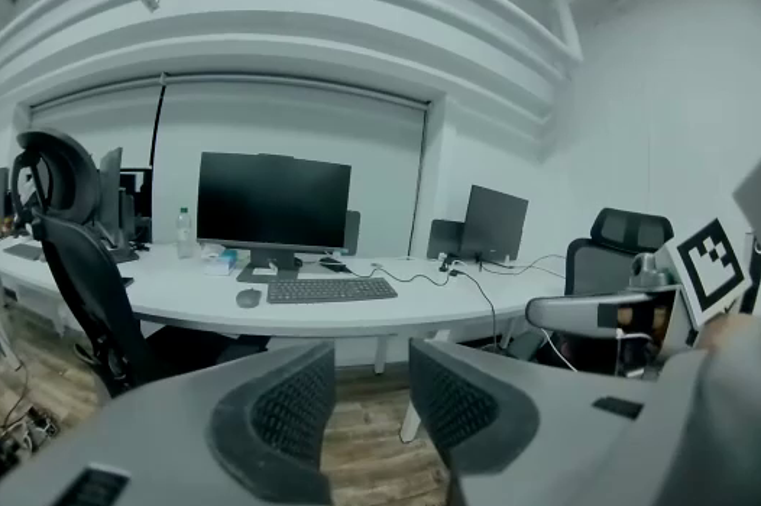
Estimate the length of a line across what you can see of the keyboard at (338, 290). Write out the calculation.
True size ≈ 41.3 cm
Opposite edges: (268, 292), (392, 289)
Apparent size = √((392 − 268)² + (292 − 289)²) = 124 px
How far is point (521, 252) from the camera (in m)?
1.491
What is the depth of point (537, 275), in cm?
116.1
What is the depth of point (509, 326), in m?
1.459
